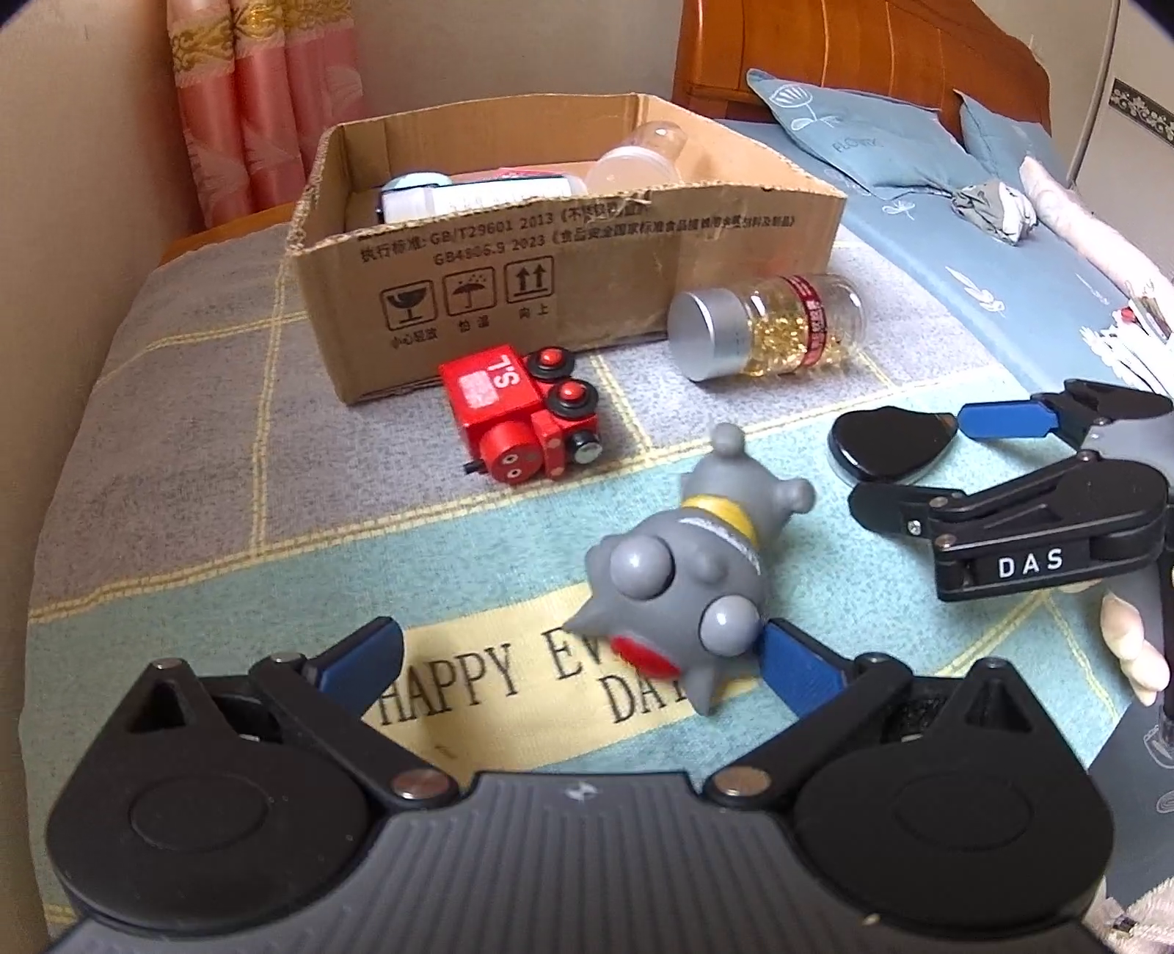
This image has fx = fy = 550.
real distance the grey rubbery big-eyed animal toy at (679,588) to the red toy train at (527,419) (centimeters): 8.6
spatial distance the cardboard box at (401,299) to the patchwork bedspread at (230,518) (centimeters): 10.9
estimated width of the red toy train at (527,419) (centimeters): 4.9
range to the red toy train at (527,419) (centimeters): 19.0
